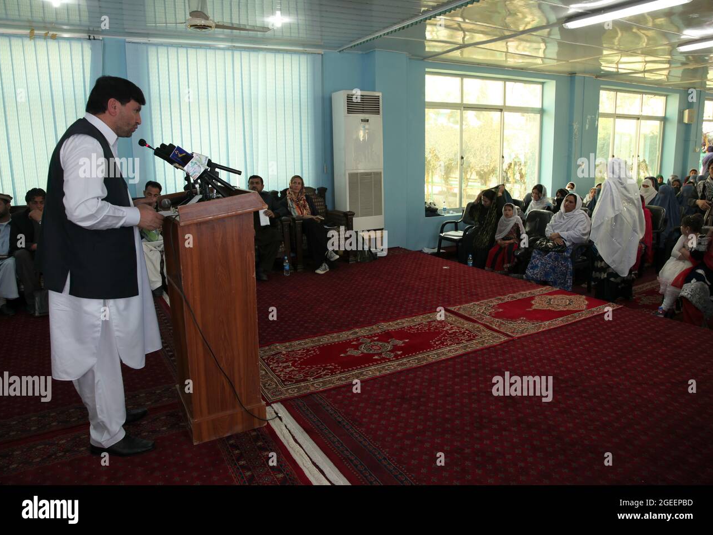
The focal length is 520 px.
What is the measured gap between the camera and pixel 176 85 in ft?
20.4

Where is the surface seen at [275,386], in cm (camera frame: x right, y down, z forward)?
(-49, 73, 316)

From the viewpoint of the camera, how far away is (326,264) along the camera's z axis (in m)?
6.41

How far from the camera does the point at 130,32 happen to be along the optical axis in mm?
5770

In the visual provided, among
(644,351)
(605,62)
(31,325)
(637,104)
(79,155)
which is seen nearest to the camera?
(79,155)

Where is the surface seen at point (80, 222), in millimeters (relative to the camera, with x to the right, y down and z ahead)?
(-1082, -177, 2031)

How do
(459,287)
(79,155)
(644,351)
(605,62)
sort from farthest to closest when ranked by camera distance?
(605,62) → (459,287) → (644,351) → (79,155)

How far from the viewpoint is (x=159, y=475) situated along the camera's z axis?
2.23 meters

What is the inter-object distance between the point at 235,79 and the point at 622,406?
224 inches

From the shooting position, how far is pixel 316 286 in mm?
5587

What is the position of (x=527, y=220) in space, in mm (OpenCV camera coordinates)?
(2143, -594, 6493)

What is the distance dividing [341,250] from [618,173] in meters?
3.30

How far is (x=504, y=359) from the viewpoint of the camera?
11.5ft

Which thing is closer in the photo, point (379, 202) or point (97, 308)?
point (97, 308)

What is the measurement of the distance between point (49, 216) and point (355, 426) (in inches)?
67.4

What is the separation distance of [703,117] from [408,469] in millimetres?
14411

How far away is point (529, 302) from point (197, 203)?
138 inches

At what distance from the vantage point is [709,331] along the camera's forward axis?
12.9 ft

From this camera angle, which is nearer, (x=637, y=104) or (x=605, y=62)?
(x=605, y=62)

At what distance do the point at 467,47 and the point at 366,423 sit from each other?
19.7ft

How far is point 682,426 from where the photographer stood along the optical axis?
264cm

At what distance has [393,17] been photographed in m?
5.45

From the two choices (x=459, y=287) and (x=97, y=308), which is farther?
(x=459, y=287)
